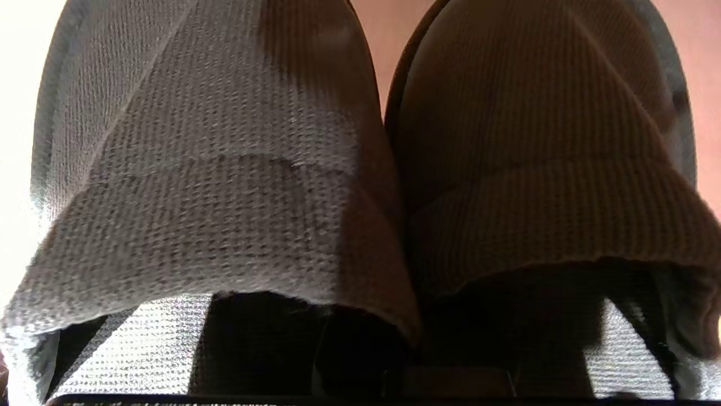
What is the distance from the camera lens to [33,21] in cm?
24.8

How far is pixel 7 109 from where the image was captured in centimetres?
26.9

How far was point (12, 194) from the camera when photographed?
0.970 ft
